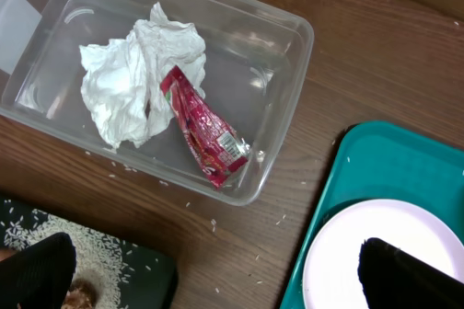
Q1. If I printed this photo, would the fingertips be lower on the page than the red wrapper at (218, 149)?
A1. yes

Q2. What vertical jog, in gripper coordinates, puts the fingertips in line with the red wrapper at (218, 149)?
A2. 84 mm down

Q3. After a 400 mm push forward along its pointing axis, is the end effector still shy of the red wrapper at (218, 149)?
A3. no

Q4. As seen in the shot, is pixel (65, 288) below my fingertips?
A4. yes

